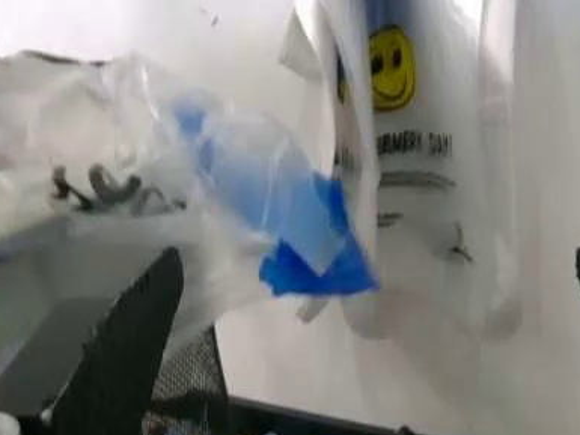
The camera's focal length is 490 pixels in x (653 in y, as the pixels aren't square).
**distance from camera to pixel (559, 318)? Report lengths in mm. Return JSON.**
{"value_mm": 447}

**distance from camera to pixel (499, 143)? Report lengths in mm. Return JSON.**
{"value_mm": 363}

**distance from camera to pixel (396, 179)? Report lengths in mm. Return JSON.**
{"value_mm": 502}

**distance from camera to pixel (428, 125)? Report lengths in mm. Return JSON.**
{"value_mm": 434}

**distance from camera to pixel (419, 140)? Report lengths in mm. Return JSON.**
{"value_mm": 459}

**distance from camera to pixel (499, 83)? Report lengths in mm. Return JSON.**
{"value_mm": 359}

